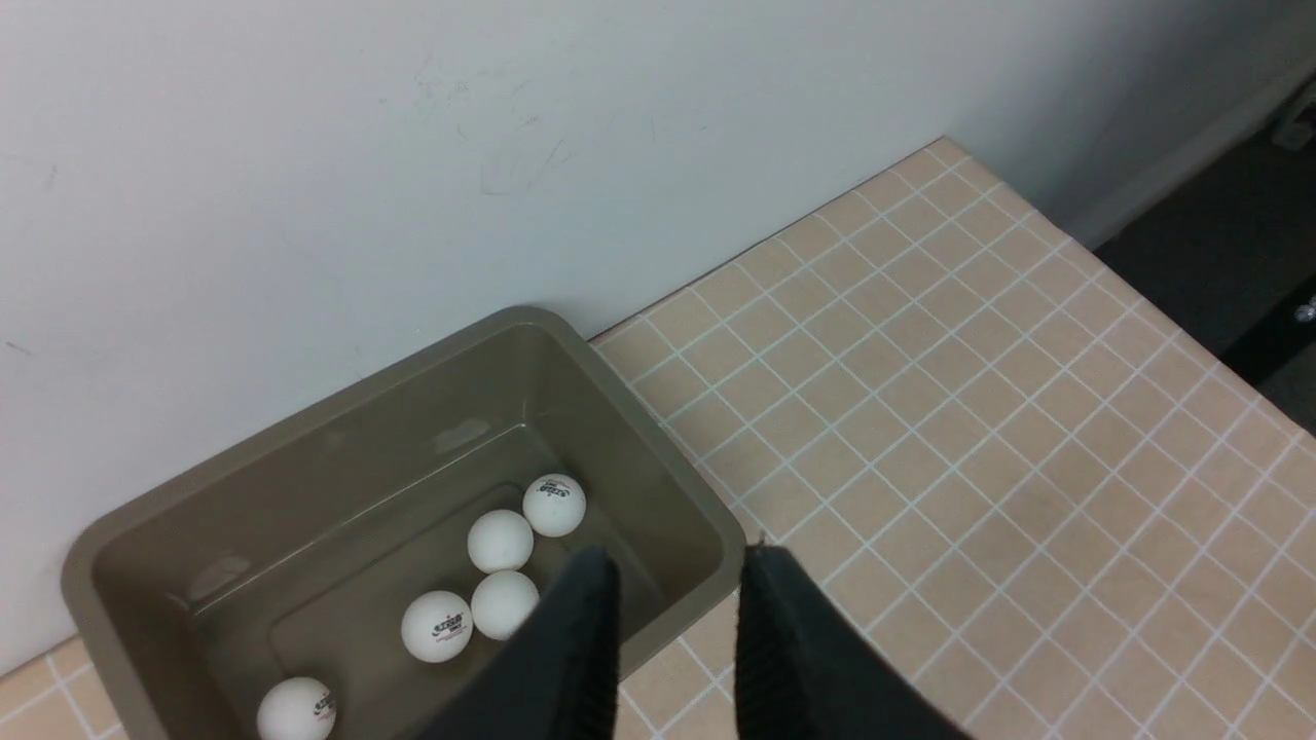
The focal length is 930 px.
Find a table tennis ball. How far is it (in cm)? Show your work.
Pixel: (438, 625)
Edges: (417, 599), (456, 654)
Span in pixels = √((456 - 417)² + (654 - 599)²) = 67 px
Physical span ≈ 3.8 cm
Distance = focal length · physical span / span in pixels = 930 · 3.8 / 67 = 52.7 cm
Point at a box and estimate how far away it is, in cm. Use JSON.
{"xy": [680, 484], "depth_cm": 53.7}
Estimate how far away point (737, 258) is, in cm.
75.7
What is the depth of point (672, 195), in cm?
62.5
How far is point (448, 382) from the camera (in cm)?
57.4
